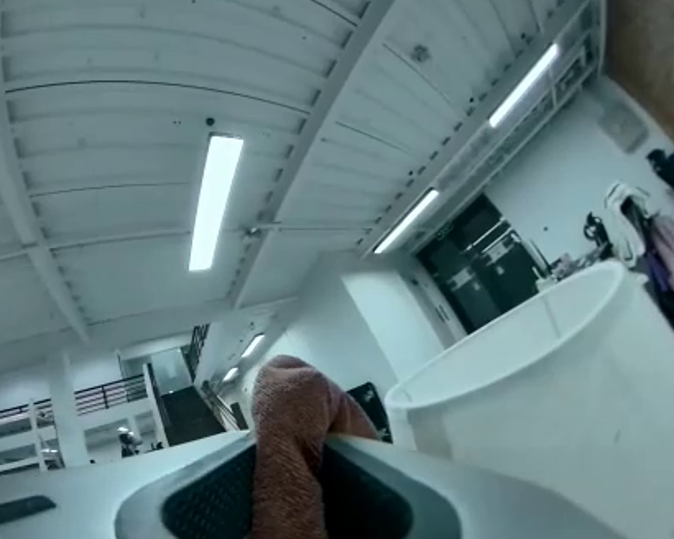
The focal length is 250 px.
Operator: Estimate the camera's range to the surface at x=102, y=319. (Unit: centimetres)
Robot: 219.3 centimetres.
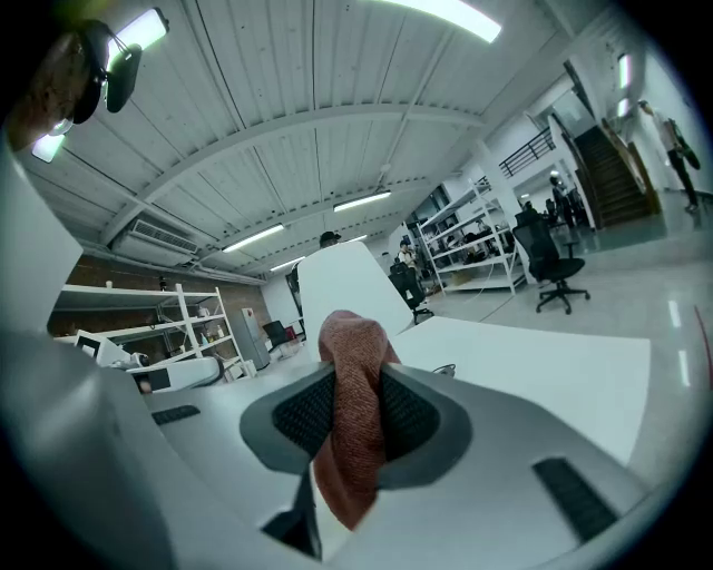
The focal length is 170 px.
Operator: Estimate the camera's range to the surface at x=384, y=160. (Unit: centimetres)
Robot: 266.8 centimetres.
